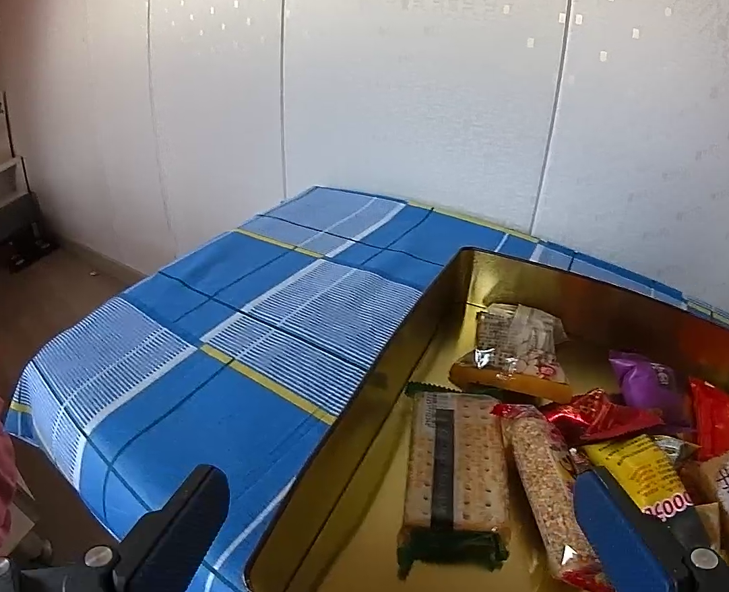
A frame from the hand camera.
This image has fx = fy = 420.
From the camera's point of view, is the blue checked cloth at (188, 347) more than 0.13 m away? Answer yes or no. yes
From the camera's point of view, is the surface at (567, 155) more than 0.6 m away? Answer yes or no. no
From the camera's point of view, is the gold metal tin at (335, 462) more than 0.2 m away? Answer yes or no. no
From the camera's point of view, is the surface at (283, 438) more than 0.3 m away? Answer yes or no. no
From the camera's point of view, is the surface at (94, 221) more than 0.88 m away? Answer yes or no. yes
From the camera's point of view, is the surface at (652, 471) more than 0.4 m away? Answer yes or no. no
